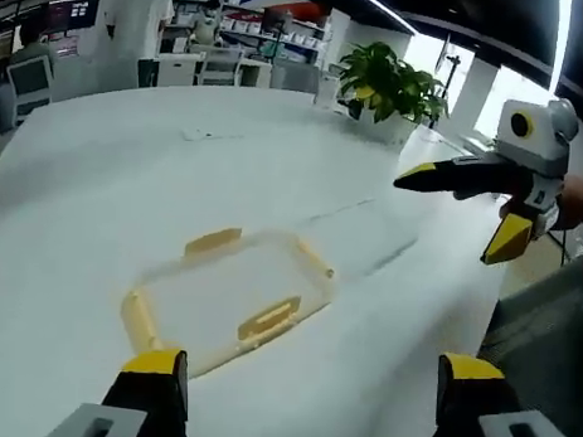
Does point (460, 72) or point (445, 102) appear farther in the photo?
point (460, 72)

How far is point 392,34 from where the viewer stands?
17.181 ft

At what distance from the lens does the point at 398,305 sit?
0.267m

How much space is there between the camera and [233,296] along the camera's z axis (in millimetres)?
231

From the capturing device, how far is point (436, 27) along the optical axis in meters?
4.250

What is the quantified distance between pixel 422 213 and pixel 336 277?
0.290 metres

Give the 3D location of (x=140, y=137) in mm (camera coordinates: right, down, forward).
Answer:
(-306, -163, 457)

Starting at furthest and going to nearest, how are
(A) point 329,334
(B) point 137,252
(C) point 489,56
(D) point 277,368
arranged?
1. (C) point 489,56
2. (B) point 137,252
3. (A) point 329,334
4. (D) point 277,368

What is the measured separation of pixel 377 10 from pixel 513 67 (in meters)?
3.414

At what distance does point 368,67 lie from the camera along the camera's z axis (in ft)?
2.321

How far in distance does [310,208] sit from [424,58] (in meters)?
6.451

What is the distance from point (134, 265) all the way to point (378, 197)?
410mm

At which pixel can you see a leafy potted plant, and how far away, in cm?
(389,85), 69.9 cm

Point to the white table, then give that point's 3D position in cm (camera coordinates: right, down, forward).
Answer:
[106, 198], at (-24.8, -3.0, 29.3)

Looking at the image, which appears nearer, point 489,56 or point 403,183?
point 403,183

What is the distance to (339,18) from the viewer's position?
546.2 centimetres

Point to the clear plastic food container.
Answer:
(232,299)

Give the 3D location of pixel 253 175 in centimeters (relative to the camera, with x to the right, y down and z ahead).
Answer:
(-6.1, -6.9, 42.4)

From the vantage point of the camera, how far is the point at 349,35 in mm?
5932

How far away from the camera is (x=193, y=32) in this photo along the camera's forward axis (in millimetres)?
3664
